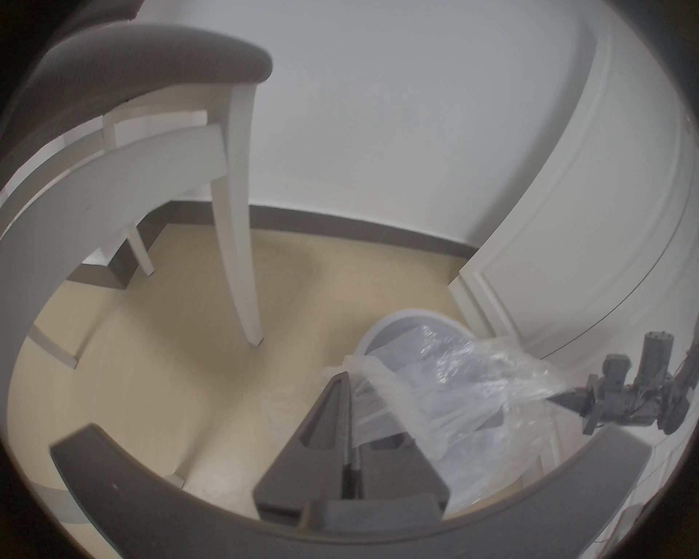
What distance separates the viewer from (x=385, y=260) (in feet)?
2.301

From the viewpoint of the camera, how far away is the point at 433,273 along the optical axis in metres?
0.746

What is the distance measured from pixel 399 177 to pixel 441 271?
1.465 ft

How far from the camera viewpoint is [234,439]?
23.7cm

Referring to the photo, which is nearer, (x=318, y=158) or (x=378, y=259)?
(x=318, y=158)

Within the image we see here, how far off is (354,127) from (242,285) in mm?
477

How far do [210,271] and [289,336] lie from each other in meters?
0.284

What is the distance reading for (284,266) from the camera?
1.746ft

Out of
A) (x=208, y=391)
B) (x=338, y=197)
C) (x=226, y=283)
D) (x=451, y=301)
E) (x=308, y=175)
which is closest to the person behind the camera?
(x=208, y=391)

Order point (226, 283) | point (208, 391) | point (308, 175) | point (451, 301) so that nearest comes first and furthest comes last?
1. point (208, 391)
2. point (226, 283)
3. point (308, 175)
4. point (451, 301)

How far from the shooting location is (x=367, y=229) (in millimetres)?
688

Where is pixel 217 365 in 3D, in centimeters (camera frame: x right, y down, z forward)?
(-26.0, 17.0, 30.9)

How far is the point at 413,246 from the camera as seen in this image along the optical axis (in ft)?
2.609

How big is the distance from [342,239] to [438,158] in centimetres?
43.9

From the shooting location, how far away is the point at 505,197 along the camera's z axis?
2.128ft

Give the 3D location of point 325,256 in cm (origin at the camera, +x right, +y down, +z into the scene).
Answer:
(-7.4, -7.8, 61.2)

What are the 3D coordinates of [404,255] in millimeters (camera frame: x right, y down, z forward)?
(235, -104, 763)

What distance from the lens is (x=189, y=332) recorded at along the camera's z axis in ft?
1.065

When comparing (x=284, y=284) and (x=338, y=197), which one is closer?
(x=284, y=284)

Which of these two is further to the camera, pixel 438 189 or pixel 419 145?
pixel 438 189

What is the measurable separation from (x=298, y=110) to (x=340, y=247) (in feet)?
1.441

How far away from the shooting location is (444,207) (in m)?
0.663

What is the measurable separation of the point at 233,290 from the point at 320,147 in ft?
1.428
